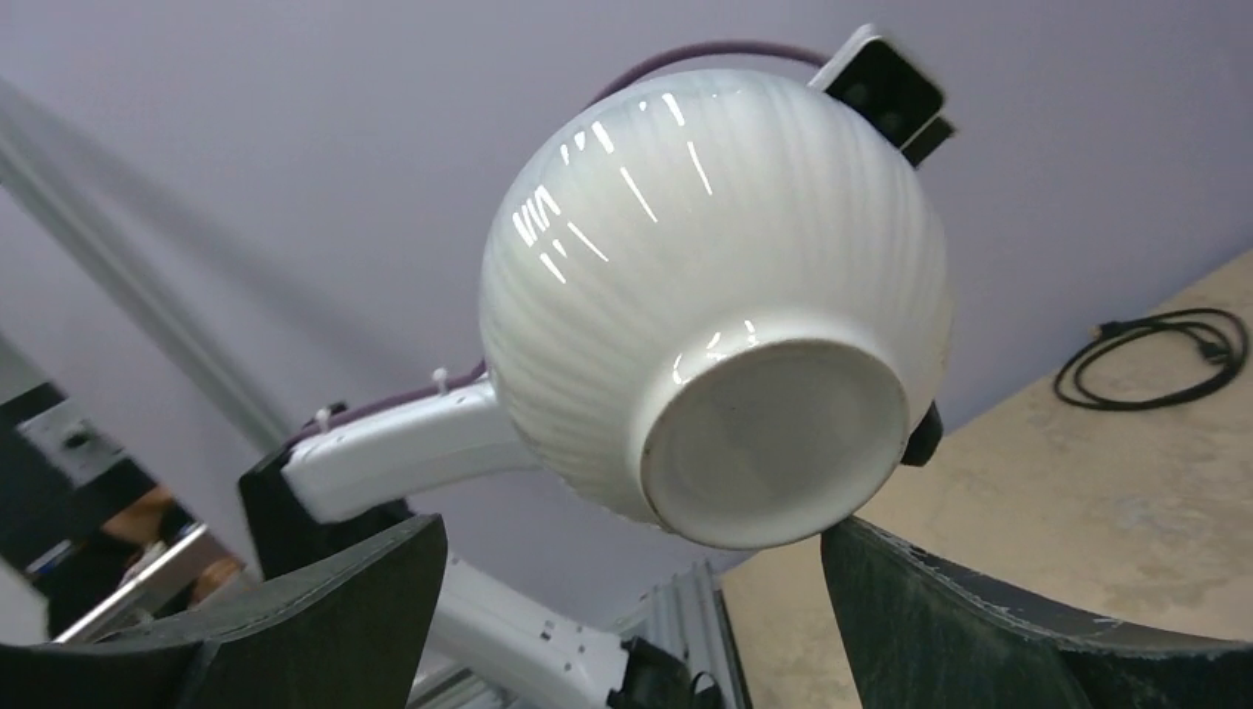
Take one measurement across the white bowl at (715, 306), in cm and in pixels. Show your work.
Real size ≈ 9.7 cm
Edge pixels: (613, 510), (821, 94)
Apparent size = √((821 - 613)² + (510 - 94)²) = 465 px
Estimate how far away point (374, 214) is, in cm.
66.8
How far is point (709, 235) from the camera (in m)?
0.114
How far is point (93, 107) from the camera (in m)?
0.629
